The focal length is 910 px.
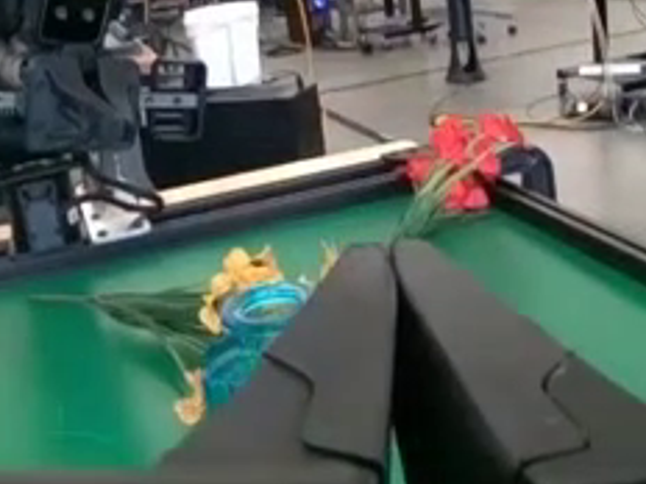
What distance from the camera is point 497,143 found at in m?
0.745

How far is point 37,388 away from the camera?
0.563m

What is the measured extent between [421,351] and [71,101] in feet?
1.638

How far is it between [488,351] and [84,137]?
1.627ft

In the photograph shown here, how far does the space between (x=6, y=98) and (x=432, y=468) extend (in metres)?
0.514

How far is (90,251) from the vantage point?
2.469 feet

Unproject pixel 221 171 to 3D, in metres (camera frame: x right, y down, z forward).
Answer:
(-0.312, -0.221, 2.749)

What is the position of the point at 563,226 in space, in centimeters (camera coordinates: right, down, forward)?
(17.6, -1.3, 67.2)

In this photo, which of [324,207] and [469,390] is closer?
[469,390]

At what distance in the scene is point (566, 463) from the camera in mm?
61

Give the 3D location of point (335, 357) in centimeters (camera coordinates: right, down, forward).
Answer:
(0.1, 0.9, 7.6)

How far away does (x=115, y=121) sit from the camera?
539 mm

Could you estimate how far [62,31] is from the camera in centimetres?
56.7

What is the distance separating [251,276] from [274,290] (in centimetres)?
23.3

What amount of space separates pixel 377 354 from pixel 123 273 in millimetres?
671

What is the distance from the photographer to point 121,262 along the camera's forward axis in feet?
2.450

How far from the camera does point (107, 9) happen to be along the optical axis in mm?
574

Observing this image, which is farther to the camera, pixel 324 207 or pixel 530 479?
pixel 324 207

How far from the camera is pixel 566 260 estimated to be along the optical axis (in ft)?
2.113
